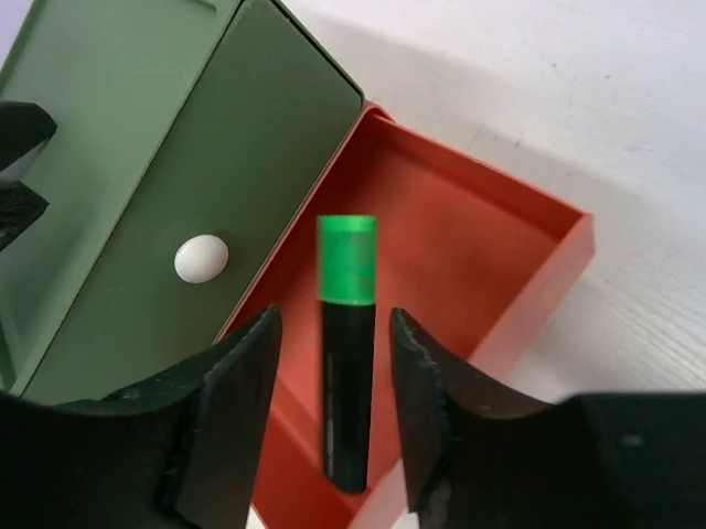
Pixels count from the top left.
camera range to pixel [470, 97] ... 33.2 cm
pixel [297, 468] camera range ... 22.9 cm
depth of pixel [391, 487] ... 16.2 cm
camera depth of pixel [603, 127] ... 27.4 cm
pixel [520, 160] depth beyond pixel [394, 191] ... 4.4 cm
